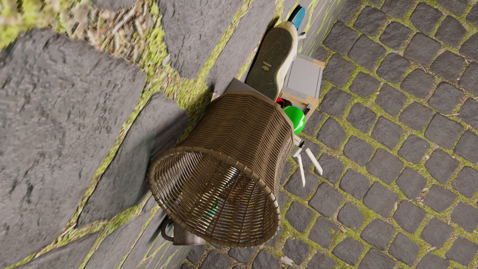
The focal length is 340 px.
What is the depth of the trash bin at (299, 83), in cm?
137.3
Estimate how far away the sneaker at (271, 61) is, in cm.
85.3
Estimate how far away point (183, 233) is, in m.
0.914
